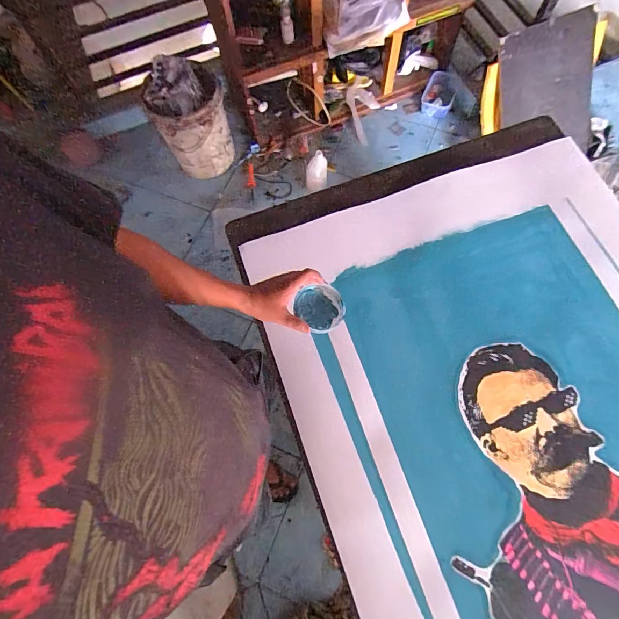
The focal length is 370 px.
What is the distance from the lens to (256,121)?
178.5cm

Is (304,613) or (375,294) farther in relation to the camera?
(304,613)

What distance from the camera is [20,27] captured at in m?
1.632

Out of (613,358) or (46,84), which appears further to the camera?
(46,84)

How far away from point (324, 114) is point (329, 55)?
269mm

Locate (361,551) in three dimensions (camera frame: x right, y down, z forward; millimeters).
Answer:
(87, 403, 624)

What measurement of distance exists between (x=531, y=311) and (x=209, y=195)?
1393 mm

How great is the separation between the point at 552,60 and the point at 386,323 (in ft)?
4.292

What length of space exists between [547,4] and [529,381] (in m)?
1.274

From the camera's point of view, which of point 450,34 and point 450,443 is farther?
point 450,34

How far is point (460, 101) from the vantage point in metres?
1.697

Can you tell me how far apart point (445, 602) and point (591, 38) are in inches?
66.81

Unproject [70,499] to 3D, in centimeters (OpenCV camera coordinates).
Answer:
(-12.5, 9.9, 19.6)

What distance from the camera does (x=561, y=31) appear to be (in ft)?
4.078

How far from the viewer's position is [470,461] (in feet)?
2.116

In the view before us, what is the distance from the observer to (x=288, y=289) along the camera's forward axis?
2.023 feet

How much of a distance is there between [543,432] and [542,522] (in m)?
0.140

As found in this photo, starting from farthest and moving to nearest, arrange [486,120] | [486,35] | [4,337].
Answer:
[486,35], [486,120], [4,337]

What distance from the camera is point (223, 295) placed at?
1.895 feet

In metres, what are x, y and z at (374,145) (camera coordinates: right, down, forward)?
(0.317, -0.794, 1.817)

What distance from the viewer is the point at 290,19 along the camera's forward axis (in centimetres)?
136.2

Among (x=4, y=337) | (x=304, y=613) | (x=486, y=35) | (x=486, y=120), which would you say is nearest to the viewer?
(x=4, y=337)

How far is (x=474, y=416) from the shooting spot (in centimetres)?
65.7
